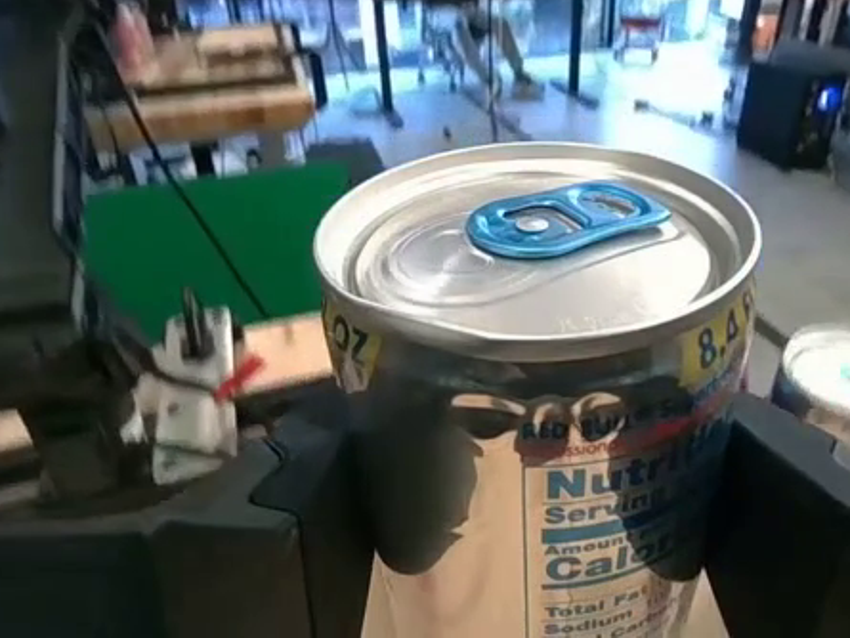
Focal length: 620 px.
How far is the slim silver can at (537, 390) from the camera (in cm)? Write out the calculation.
Physical span: about 4.6 cm
Endpoints: (346, 390), (736, 390)
Span in the image = 736 - 346 = 390 px
Distance from the camera = focal length * physical span / span in the image = 620 * 4.6 / 390 = 7.3 cm
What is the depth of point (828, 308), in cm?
201.9
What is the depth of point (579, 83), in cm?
446.2
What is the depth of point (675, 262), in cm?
7.4
